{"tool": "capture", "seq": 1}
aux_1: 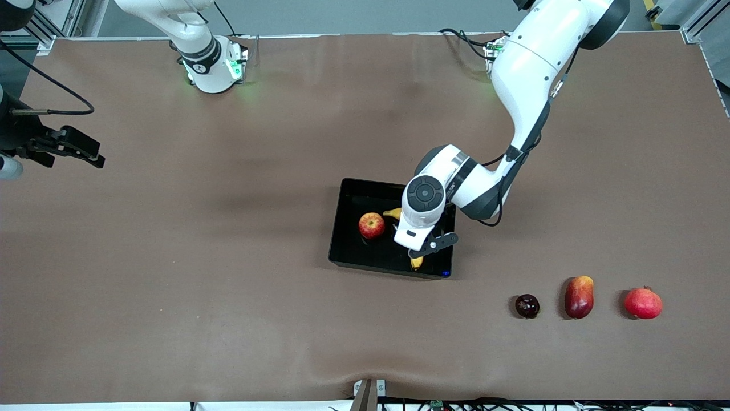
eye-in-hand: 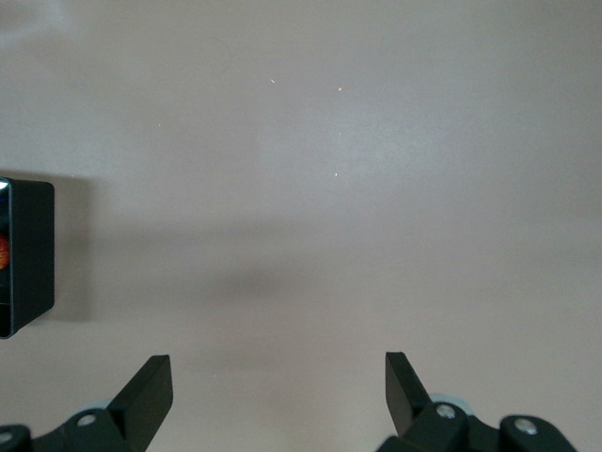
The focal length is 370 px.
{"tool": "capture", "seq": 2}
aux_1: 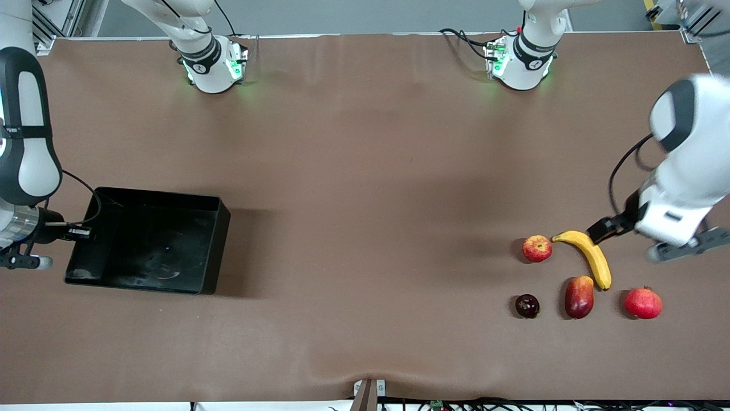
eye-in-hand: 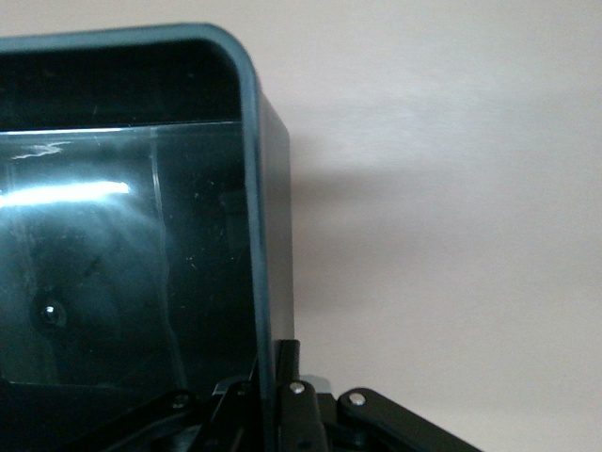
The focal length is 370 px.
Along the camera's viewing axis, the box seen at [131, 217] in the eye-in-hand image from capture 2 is 22cm out.
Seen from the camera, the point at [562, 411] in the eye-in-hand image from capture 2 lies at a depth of 31cm.
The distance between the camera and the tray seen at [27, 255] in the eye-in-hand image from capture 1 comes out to 55cm.
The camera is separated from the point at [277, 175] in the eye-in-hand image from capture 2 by 12cm.
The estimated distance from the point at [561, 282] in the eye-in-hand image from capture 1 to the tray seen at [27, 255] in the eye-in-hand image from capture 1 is 86cm.
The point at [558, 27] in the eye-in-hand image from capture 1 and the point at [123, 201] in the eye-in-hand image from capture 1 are 75cm apart.
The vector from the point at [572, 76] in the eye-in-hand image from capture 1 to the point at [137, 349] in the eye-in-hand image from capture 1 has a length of 86cm.
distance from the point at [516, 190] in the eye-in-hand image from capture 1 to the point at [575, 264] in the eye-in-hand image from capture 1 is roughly 16cm
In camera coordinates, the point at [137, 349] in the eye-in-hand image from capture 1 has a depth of 65cm.
